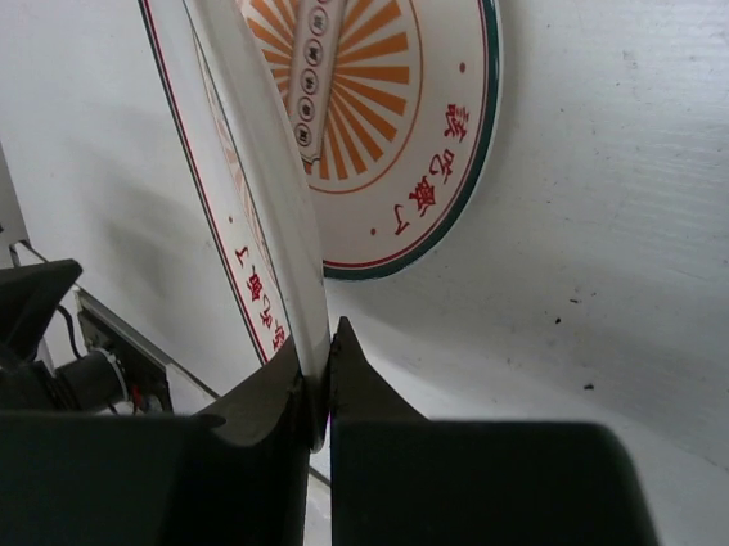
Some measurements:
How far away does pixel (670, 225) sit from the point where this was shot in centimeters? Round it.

16 cm

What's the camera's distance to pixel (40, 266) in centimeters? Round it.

33 cm

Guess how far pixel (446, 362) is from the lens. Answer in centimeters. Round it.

24 cm

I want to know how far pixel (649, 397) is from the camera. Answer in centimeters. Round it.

18 cm

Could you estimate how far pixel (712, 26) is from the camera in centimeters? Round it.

14 cm

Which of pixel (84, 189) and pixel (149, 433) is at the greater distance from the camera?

pixel (84, 189)

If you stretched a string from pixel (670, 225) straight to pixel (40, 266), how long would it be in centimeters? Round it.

36 cm

